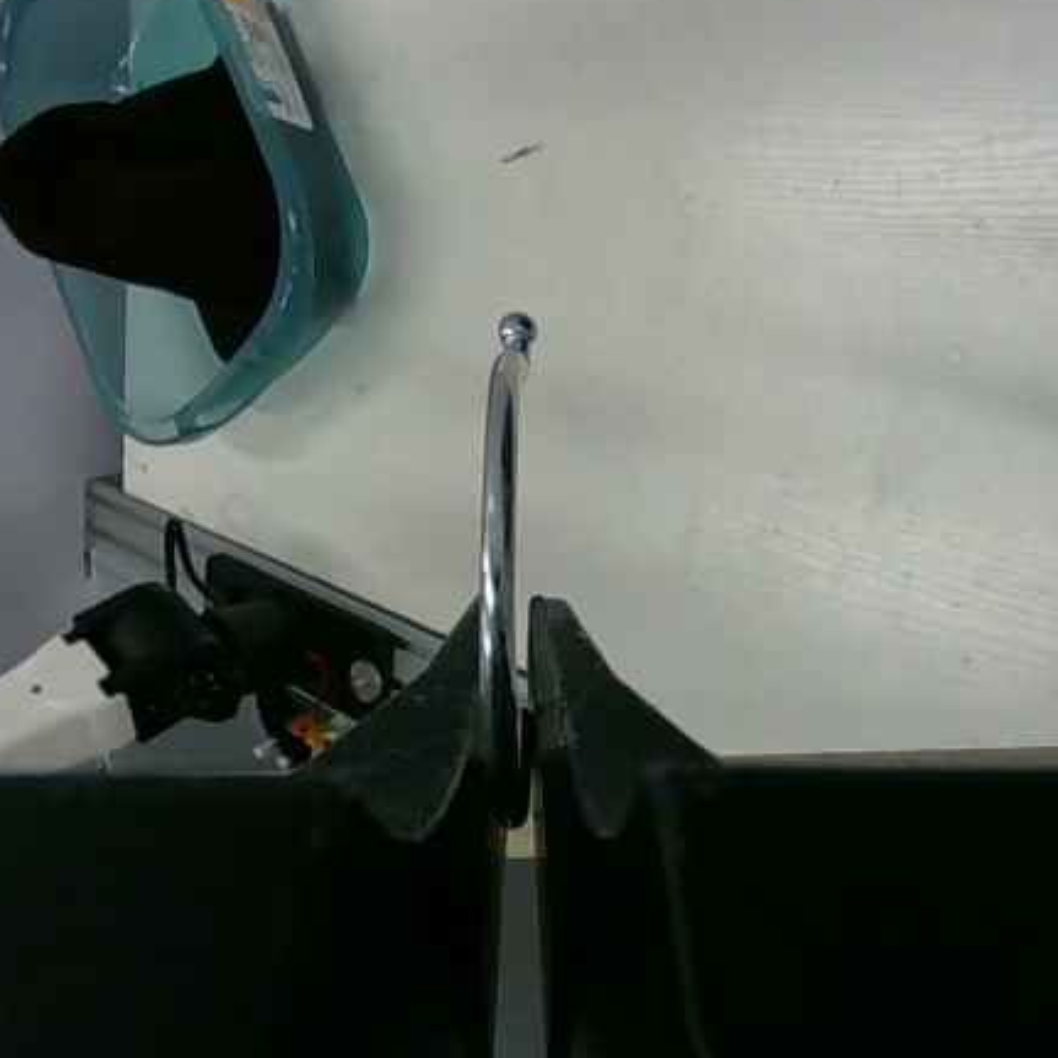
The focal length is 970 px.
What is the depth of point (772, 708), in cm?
46.6
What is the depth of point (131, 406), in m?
0.658
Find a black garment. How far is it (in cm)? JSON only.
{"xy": [143, 190], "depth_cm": 54.5}
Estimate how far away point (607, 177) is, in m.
0.490
